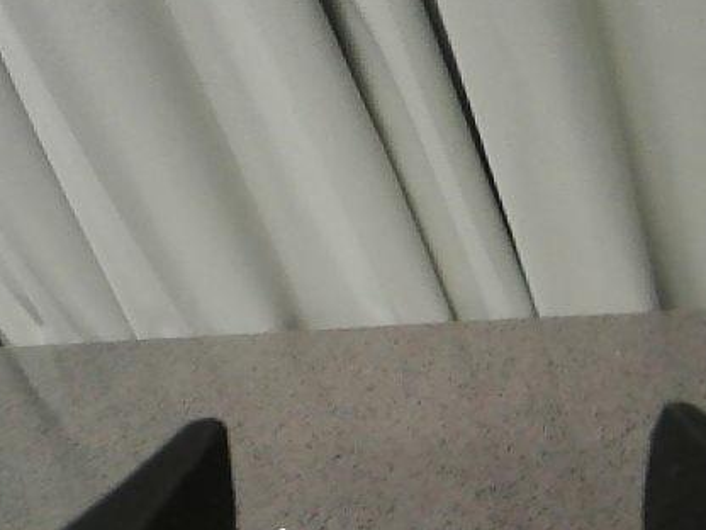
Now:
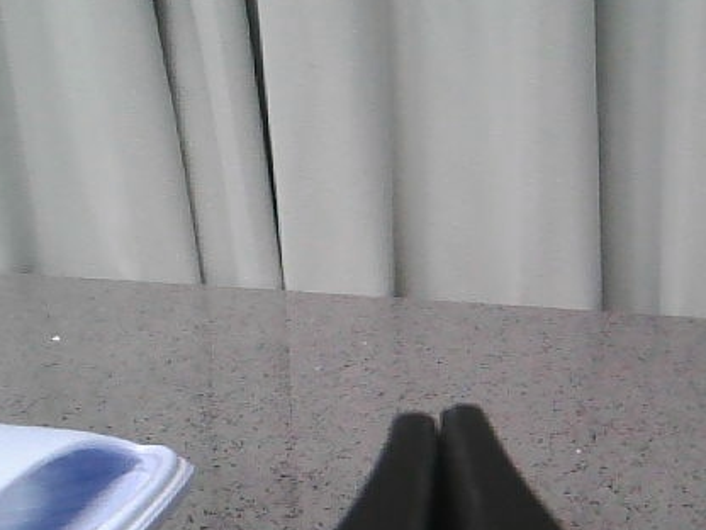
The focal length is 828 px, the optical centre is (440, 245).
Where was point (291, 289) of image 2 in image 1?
[545, 315]
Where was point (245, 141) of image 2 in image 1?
[464, 176]
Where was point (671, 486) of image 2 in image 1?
out of view
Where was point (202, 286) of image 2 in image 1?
[454, 323]
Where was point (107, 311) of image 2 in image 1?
[371, 371]
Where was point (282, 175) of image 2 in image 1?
[511, 204]
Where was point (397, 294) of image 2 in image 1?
[664, 307]
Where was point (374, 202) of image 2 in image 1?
[617, 214]
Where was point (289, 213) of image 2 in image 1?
[526, 239]
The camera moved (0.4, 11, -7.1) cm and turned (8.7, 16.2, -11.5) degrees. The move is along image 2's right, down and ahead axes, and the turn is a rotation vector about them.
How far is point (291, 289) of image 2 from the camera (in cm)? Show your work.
In image 1: (545, 315)
Lens distortion: small
Corrected for the turn = (545, 315) rotated by (-8.7, -16.2, 11.5) degrees = (280, 442)
Parallax in y = 442 - 289 = 153 px
Pixels from centre = 442 - 245 = 197 px
Depth = (focal length × move down - pixels from centre × move ahead) / parallax = (828 × 11 - 197 × (-7.1)) / 153 = (9108 - (-1398.7)) / 153 = 10506.7 / 153 = 68.7 cm
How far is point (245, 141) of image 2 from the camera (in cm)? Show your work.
In image 1: (464, 176)
Lens distortion: small
Corrected for the turn = (464, 176) rotated by (-8.7, -16.2, 11.5) degrees = (228, 284)
Parallax in y = 284 - 141 = 143 px
Pixels from centre = 284 - 245 = 39 px
Depth = (focal length × move down - pixels from centre × move ahead) / parallax = (828 × 11 - 39 × (-7.1)) / 143 = (9108 - (-276.9)) / 143 = 9384.9 / 143 = 65.6 cm
